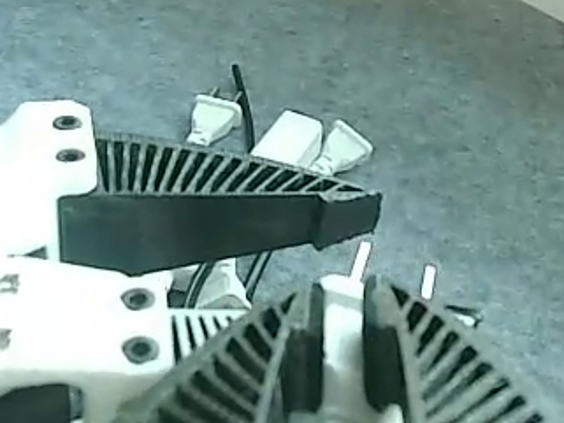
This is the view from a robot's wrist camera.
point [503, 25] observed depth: 59.3 centimetres.
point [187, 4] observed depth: 58.7 centimetres.
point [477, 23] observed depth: 59.2 centimetres.
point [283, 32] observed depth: 57.1 centimetres.
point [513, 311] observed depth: 41.1 centimetres.
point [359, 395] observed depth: 12.2 centimetres.
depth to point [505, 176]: 48.1 centimetres.
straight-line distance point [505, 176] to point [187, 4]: 26.6 centimetres.
